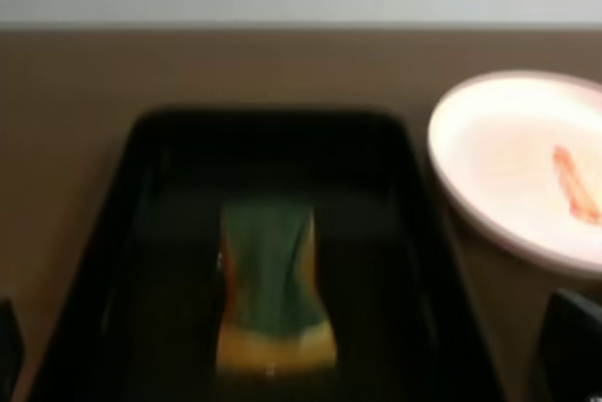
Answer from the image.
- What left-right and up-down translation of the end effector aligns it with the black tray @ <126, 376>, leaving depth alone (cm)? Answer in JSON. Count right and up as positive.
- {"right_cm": -7.5, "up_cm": -14.2}
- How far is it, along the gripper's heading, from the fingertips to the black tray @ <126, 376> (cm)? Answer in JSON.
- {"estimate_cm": 10.5}
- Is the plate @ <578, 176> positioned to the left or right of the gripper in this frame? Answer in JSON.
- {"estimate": "right"}
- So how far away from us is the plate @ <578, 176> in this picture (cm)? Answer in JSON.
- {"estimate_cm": 36.9}
